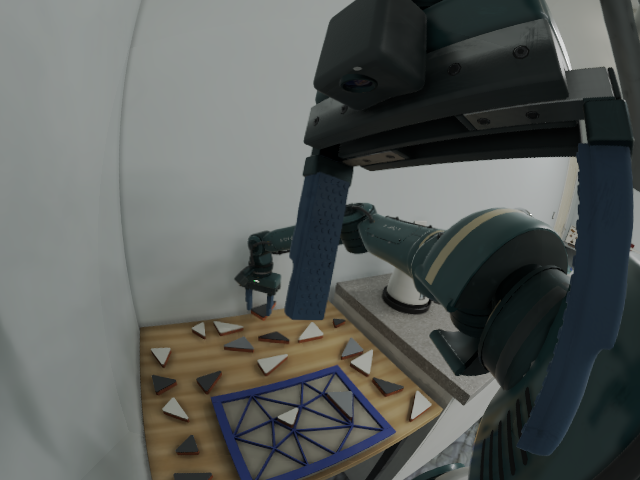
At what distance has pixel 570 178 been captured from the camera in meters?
2.53

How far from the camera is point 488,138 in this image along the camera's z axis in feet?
0.29

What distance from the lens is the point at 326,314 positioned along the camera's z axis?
95.2 centimetres

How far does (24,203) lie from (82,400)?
21.5 cm

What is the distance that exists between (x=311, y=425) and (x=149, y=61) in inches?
35.80

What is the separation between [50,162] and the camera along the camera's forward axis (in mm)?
184

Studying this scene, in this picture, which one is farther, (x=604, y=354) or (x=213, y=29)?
(x=213, y=29)

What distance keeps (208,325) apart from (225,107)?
2.060 ft

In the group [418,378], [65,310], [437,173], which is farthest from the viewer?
[437,173]

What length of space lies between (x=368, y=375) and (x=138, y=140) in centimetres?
83.7

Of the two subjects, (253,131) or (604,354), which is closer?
(604,354)

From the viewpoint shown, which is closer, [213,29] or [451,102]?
[451,102]

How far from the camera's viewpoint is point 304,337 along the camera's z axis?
797mm

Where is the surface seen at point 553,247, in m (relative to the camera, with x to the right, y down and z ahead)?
(0.223, 0.007, 0.206)

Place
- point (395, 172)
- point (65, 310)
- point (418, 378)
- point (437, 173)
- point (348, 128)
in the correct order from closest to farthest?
point (348, 128)
point (65, 310)
point (418, 378)
point (395, 172)
point (437, 173)

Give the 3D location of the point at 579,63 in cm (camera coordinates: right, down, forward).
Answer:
(230.7, -156.9, 138.6)

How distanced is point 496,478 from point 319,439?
46.6cm

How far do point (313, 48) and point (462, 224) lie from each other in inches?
27.87

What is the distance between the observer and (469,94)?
6.0 centimetres

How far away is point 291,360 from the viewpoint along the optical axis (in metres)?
0.72

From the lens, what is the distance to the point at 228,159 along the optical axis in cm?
69.4

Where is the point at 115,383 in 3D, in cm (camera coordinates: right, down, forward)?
(-34.1, 23.9, 34.2)

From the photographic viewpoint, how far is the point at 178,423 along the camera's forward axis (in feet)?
1.50
